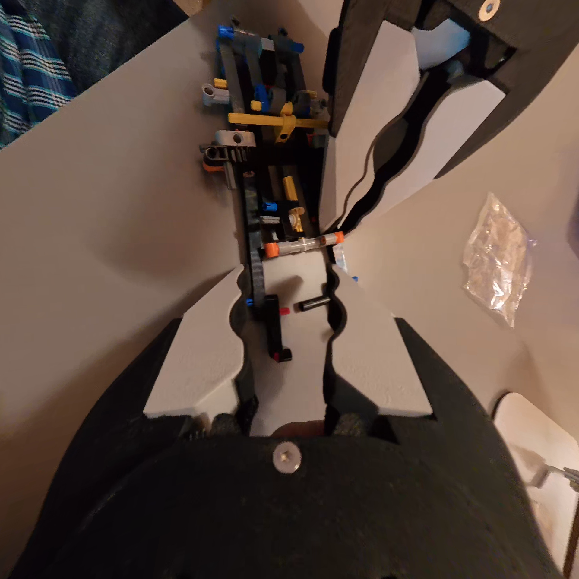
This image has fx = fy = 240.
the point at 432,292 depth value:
21.5 cm
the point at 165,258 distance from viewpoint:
13.9 cm
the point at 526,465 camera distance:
24.3 cm
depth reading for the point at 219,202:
15.2 cm
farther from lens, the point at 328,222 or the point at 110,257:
the point at 328,222
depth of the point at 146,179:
13.8 cm
